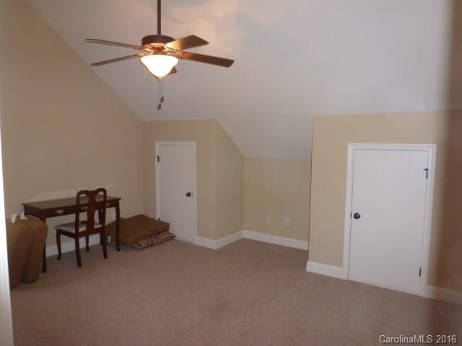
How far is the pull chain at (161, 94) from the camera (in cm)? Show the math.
Opposite edges: (161, 78), (160, 110)
Actual size ~ 26.6 cm
Apparent size = sqrt((161 - 160)**2 + (110 - 78)**2) = 32 px
Focal length ~ 320 px
Distance from the camera = focal length * actual size / apparent size = 320 * 26.6 / 32 = 266.0 cm
